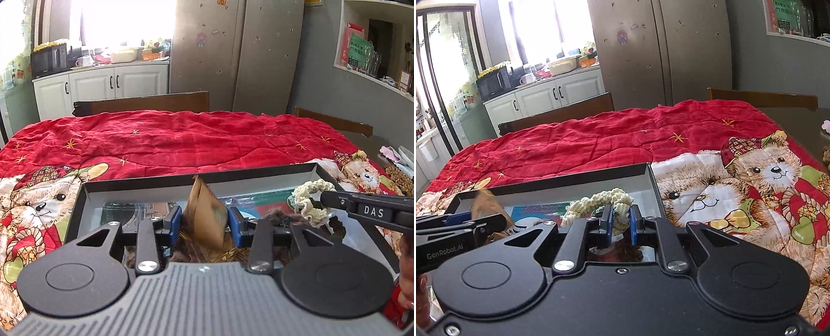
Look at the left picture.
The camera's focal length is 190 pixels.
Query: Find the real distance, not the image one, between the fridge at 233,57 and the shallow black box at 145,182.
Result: 47.1 in
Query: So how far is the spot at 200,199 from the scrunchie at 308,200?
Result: 4.9 in
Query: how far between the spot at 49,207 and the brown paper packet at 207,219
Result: 8.2 in
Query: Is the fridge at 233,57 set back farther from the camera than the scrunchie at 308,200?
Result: Yes
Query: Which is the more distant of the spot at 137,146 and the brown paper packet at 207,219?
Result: The spot at 137,146
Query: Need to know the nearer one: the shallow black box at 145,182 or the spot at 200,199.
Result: The spot at 200,199
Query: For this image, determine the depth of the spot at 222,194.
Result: 9.0 in
